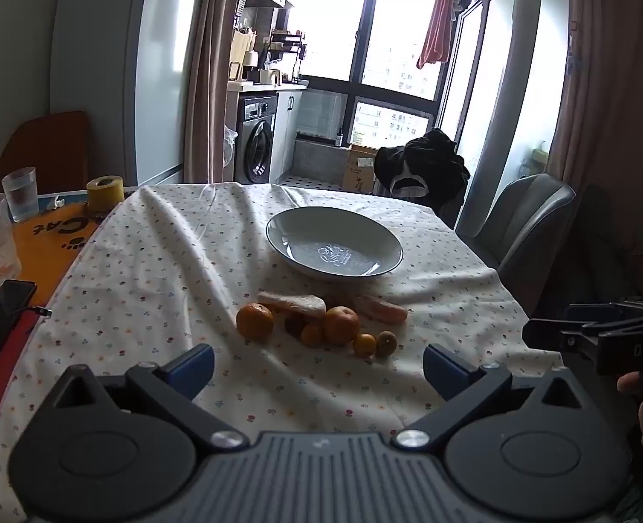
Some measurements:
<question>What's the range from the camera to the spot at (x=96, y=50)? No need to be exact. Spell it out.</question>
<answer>seven hundred twenty-three millimetres</answer>
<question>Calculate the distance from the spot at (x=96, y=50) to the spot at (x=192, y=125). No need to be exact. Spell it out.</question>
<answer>five hundred seventy-seven millimetres</answer>
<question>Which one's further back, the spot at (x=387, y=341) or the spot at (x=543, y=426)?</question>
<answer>the spot at (x=387, y=341)</answer>
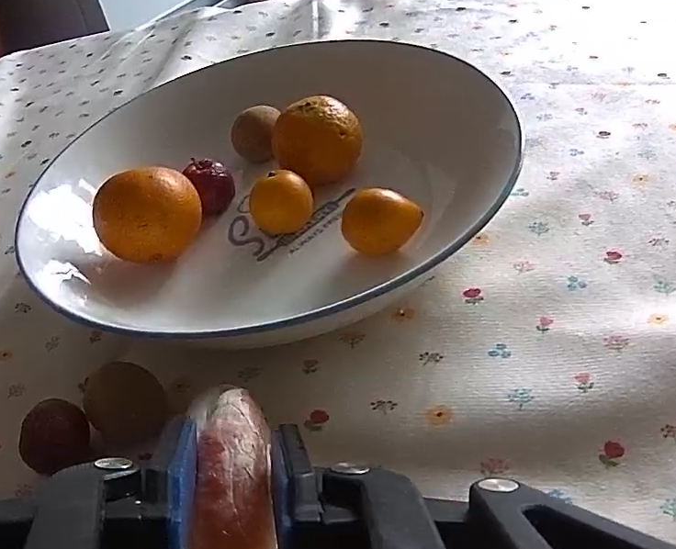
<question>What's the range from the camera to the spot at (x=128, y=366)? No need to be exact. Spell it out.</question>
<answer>two hundred thirteen millimetres</answer>
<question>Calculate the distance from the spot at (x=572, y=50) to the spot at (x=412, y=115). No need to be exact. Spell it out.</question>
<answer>one hundred forty-four millimetres</answer>
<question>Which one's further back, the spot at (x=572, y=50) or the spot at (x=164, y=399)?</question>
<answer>the spot at (x=572, y=50)</answer>
